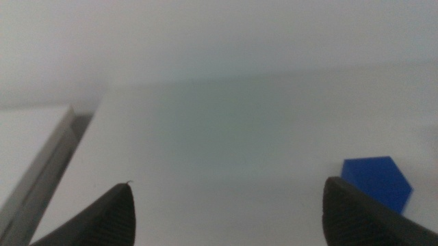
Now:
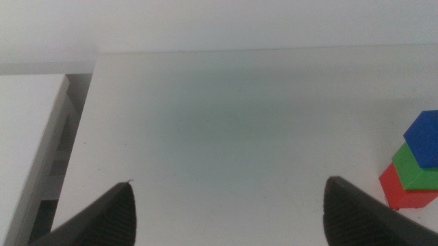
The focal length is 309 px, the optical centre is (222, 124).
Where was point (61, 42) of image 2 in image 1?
[70, 75]
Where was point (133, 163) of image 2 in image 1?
[135, 177]
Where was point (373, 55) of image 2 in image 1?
[398, 67]
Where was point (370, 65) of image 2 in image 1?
[397, 74]
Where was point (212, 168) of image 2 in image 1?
[230, 176]
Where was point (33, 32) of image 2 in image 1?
[43, 65]
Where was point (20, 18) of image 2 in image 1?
[30, 51]
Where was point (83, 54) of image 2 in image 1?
[92, 88]
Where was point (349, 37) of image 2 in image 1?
[368, 51]
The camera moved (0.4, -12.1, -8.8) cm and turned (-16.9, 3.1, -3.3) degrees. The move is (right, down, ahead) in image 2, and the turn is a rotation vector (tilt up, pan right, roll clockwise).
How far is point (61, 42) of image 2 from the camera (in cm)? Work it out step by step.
Same point in image 1: (70, 75)
Lens distortion: small
Without the rotation = (70, 75) rotated by (16.9, -3.1, 3.3) degrees = (37, -40)
Parallax in y = -40 - 42 = -82 px
Pixels from centre = -40 - 124 = -164 px
Depth = (focal length × move down - pixels from centre × move ahead) / parallax = (309 × (-12.1) - (-164) × (-8.8)) / (-82) = (-3738.9 - 1443.2) / (-82) = -5182.1 / (-82) = 63.2 cm
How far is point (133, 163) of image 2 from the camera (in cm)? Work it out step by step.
Same point in image 1: (135, 177)
Lens distortion: small
Without the rotation = (135, 177) rotated by (16.9, -3.1, 3.3) degrees = (117, 80)
Parallax in y = 80 - 163 = -83 px
Pixels from centre = 80 - 124 = -44 px
Depth = (focal length × move down - pixels from centre × move ahead) / parallax = (309 × (-12.1) - (-44) × (-8.8)) / (-83) = (-3738.9 - 387.2) / (-83) = -4126.1 / (-83) = 49.7 cm
